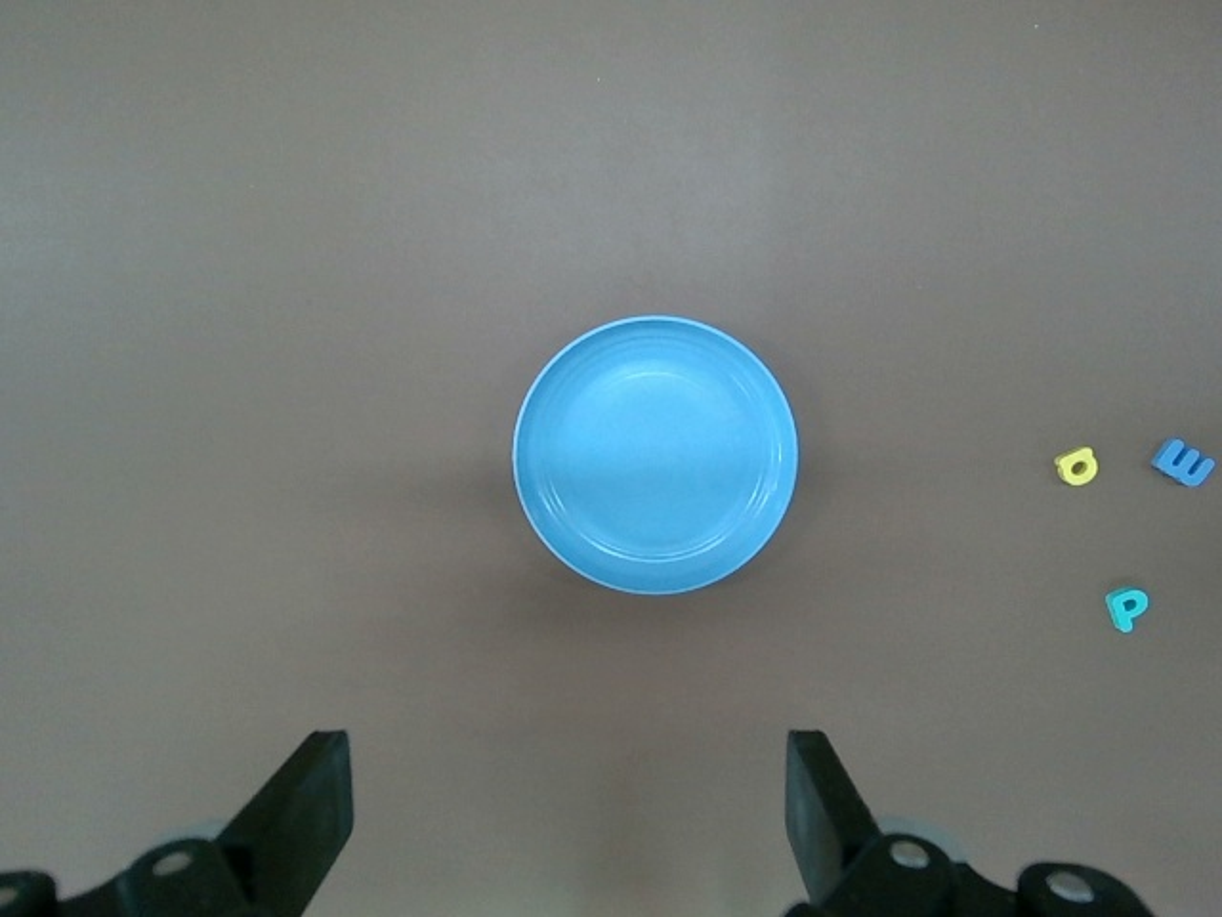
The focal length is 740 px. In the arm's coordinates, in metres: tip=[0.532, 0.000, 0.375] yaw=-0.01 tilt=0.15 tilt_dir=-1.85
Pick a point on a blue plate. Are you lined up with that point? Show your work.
Blue plate: at (655, 438)
Going straight down, the gripper lands at: (623, 433)
Offset right in the image ~ 0.023 m
Offset up in the image ~ -0.005 m
Image right, in the arm's axes = (cos(yaw), sin(yaw)) = (cos(-0.01), sin(-0.01)) = (1.000, -0.010)
Image up, in the arm's axes = (-sin(yaw), cos(yaw)) = (0.010, 1.000)
Move = offset right * image right + offset up * image up = 0.023 * (1.000, -0.010) + (-0.005) * (0.010, 1.000) = (0.023, -0.005) m
Goal = tip + move = (0.532, 0.000) + (0.023, -0.005) = (0.555, -0.005) m
Length of the move = sqrt(0.023**2 + (-0.005)**2) = 0.024 m
Lined up (within 0.02 m)? 0.024 >= 0.02, so no
